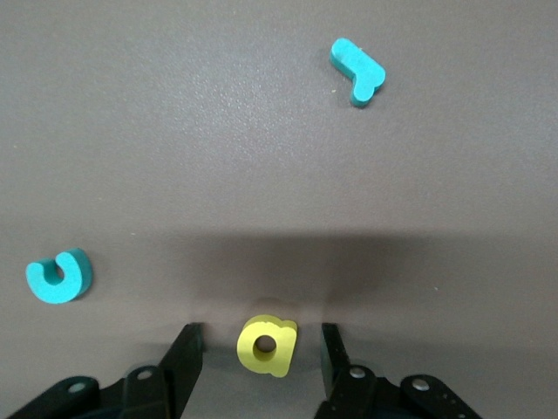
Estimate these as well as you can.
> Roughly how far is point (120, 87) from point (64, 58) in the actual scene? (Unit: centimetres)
2.7
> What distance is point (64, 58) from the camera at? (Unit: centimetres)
14.3
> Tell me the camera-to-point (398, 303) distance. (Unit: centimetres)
15.0
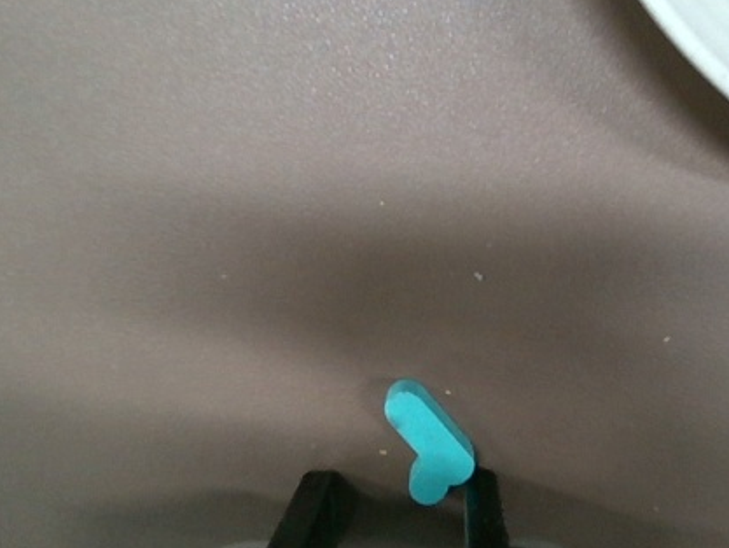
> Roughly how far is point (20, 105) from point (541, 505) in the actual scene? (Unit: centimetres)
14.2
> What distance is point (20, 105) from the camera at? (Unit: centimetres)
14.7
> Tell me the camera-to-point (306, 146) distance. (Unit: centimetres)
14.2
